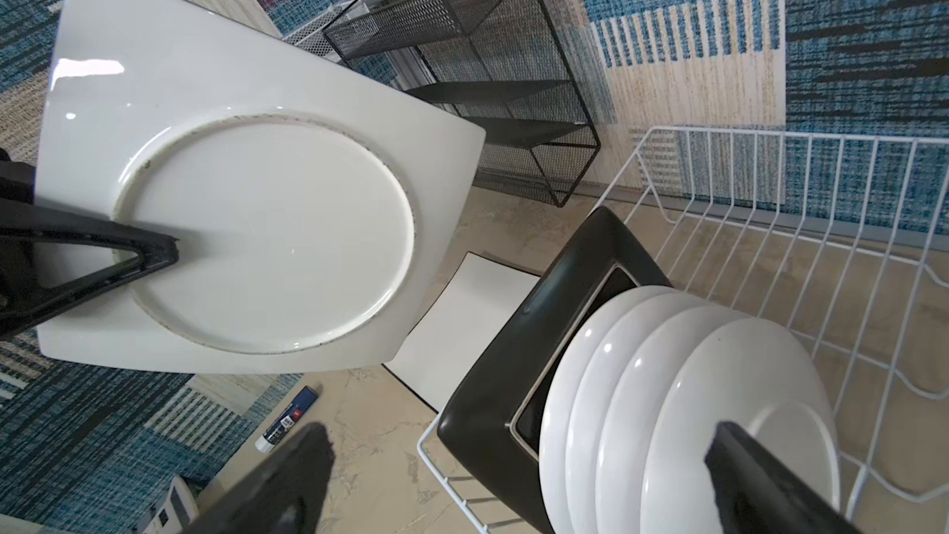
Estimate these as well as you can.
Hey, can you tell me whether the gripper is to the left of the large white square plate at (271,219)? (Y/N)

N.

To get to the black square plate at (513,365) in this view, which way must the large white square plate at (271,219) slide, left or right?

Right.

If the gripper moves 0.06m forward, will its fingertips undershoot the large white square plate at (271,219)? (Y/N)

Y.

